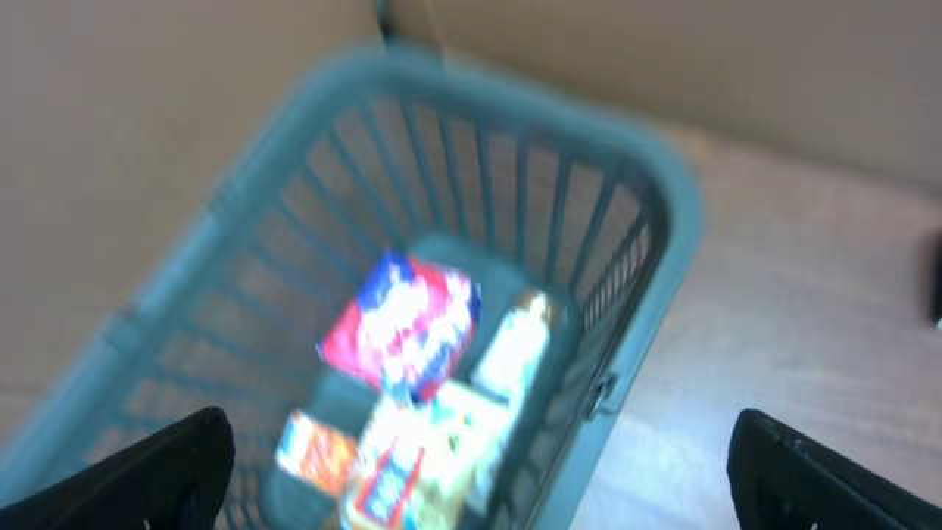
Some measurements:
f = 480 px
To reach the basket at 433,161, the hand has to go left.
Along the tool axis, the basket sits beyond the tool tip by thirty-seven centimetres.
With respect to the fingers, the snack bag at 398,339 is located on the left.
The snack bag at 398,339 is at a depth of forty-six centimetres.
